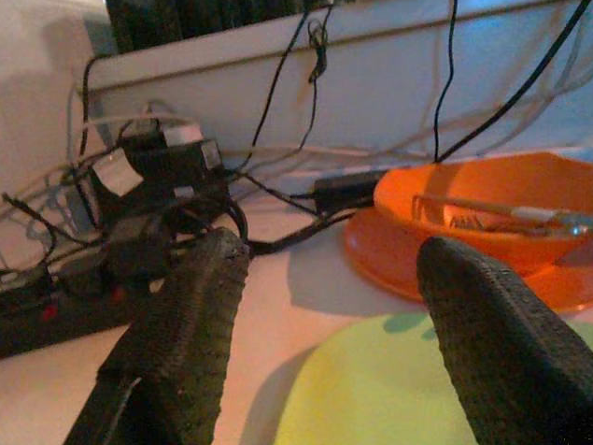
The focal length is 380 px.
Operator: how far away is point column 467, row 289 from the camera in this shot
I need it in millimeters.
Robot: 76 mm
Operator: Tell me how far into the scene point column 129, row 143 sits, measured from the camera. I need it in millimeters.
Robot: 571 mm
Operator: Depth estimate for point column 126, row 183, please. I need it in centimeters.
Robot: 54.0 cm
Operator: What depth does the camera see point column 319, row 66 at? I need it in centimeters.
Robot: 50.3 cm
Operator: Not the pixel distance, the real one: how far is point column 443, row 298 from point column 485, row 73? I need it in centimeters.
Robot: 46.8 cm
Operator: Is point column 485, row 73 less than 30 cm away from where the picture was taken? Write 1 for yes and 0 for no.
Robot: 0
